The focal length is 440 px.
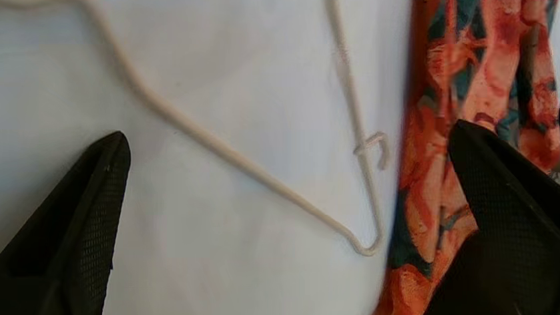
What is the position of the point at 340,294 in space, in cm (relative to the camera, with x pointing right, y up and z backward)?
(3.3, -7.6, -24.2)

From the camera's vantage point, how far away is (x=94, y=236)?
96 mm

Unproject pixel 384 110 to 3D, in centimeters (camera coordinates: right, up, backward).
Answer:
(5.9, 2.7, -25.0)

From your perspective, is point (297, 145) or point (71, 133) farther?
point (297, 145)

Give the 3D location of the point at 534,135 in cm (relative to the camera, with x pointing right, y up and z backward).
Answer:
(30.6, 2.7, -54.0)

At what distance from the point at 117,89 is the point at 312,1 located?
99 millimetres

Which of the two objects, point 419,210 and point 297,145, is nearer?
point 297,145

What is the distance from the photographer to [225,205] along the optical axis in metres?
0.151

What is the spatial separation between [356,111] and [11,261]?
6.86 inches

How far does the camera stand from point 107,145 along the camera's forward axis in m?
0.106

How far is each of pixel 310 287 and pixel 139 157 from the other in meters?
0.124

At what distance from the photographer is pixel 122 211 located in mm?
116

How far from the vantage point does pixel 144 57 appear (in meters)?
0.115

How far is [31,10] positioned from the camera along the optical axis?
9.0cm

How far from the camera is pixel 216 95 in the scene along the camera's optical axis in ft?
0.459

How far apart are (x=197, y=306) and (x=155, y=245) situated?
0.107 feet

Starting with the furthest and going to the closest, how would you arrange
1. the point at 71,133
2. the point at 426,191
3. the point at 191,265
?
the point at 426,191 → the point at 191,265 → the point at 71,133

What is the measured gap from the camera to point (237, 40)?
0.476 ft

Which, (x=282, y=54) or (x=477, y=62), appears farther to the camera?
(x=477, y=62)

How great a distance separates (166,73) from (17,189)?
51 millimetres

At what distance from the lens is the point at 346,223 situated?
231 millimetres

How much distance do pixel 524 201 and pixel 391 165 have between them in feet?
0.532

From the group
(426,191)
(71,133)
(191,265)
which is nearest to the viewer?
(71,133)
